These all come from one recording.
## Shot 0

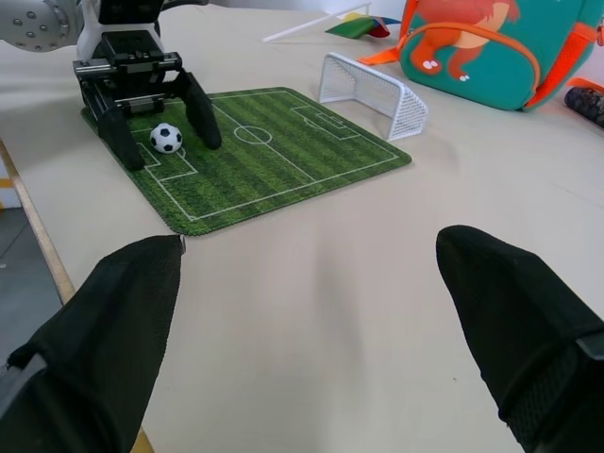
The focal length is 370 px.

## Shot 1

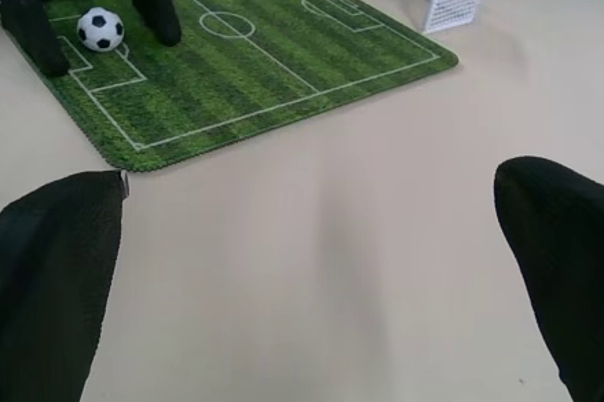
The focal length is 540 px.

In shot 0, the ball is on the left.
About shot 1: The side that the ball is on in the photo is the left.
